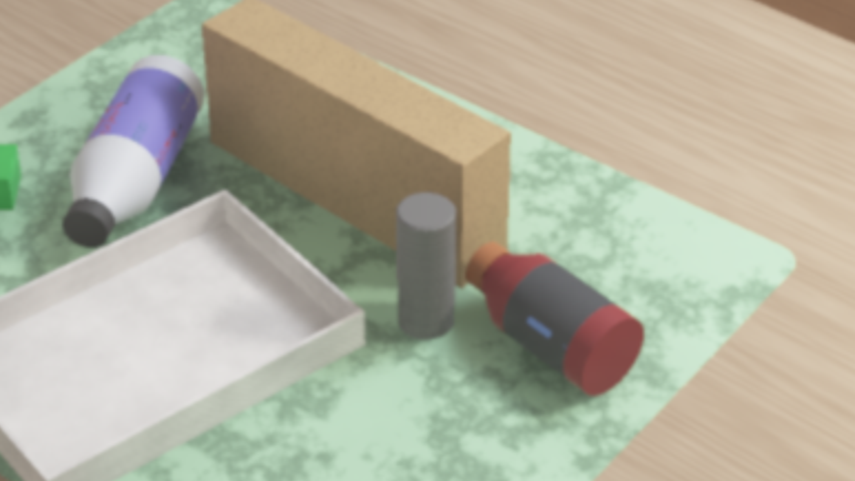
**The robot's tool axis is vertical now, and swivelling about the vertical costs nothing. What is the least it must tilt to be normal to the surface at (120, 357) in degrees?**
0

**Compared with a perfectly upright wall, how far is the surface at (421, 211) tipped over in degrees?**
90

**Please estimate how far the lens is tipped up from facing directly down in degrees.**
50

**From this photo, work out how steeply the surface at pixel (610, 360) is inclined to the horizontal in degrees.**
90

